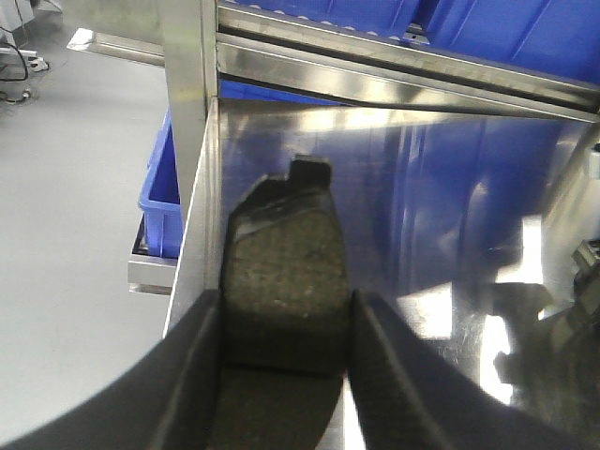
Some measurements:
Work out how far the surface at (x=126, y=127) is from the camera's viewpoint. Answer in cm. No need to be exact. 185 centimetres
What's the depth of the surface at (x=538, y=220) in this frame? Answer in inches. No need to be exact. 19 inches
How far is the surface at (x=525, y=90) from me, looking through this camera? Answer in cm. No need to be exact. 68 centimetres
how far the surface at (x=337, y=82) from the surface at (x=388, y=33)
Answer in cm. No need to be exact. 17 centimetres
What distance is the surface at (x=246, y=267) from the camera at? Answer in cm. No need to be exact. 11 centimetres
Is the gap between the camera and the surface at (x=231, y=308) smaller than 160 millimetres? yes
